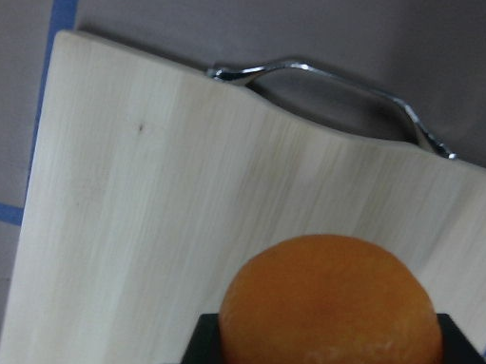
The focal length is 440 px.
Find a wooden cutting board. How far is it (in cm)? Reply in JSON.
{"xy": [168, 175], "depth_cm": 20.9}
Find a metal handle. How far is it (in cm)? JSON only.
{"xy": [241, 77], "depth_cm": 20.3}
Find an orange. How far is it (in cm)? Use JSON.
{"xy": [327, 321], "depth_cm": 11.9}
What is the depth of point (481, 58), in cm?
20.3
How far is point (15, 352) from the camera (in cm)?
23.5
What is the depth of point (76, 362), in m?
0.24
